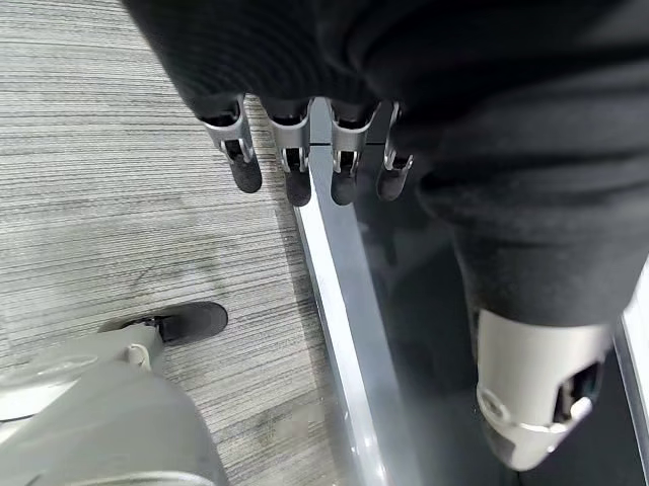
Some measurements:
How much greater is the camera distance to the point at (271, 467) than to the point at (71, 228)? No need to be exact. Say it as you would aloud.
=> Nine centimetres.
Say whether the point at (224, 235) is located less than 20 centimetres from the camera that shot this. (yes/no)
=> No.
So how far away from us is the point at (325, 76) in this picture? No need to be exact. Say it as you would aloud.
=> Seven centimetres.
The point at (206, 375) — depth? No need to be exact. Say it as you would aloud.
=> Fifty-two centimetres.
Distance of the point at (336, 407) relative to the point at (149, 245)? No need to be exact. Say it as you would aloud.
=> Forty-four centimetres.
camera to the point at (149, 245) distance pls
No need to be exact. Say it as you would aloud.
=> Fifty-one centimetres.
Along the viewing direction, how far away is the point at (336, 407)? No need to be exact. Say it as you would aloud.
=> Sixty-one centimetres.
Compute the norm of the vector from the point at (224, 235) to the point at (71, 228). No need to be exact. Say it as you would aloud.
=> Twenty-one centimetres.
